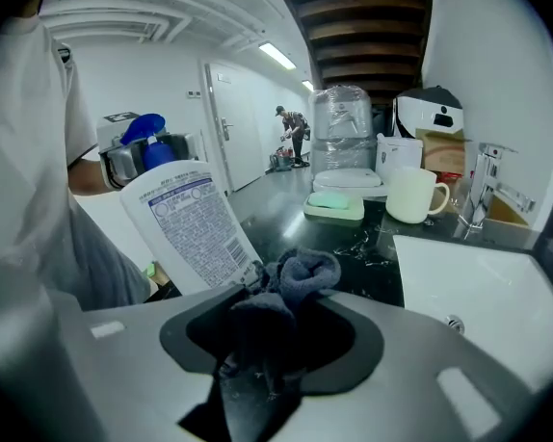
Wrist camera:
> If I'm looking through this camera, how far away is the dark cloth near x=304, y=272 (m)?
0.096
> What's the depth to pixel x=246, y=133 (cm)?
220.9
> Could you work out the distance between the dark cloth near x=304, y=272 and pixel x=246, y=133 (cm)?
265.9
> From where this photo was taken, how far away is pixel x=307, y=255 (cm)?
10.1
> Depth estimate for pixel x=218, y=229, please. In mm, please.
122
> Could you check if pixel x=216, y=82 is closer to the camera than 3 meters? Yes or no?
yes
